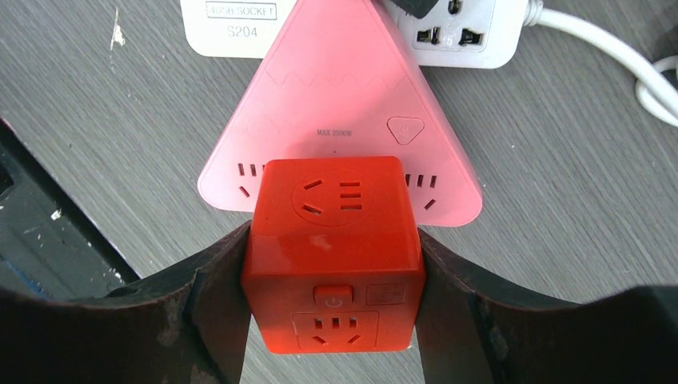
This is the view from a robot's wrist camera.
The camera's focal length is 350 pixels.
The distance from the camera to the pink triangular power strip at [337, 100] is 15 cm.
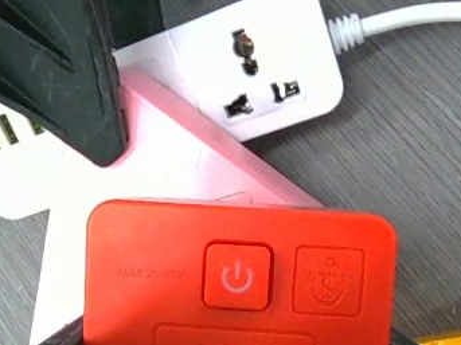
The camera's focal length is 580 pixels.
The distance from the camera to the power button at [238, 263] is 11 cm.
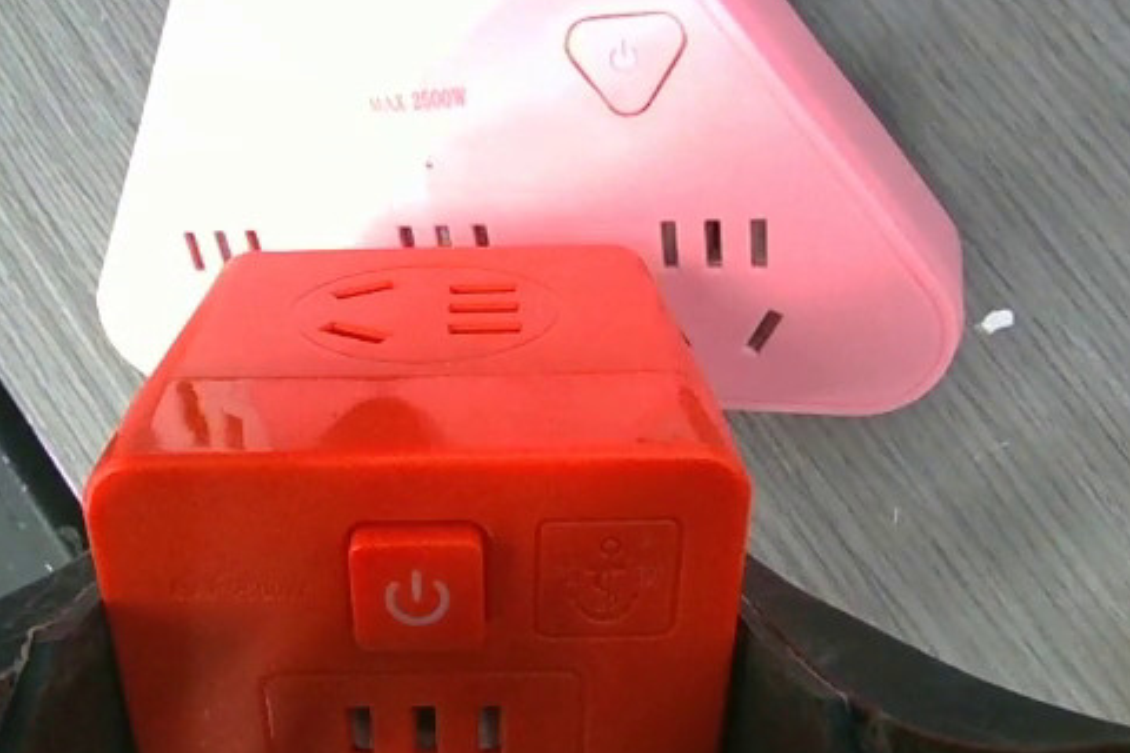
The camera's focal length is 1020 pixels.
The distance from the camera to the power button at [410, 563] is 9 cm.
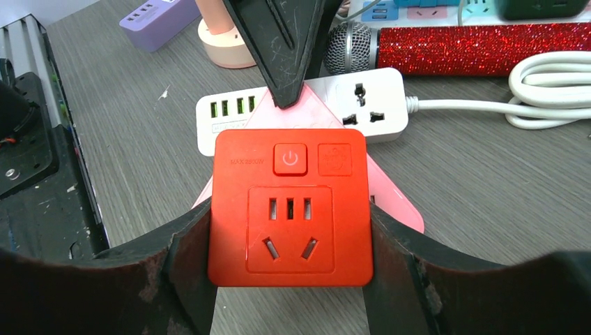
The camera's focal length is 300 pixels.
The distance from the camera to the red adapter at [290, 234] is 11 cm.
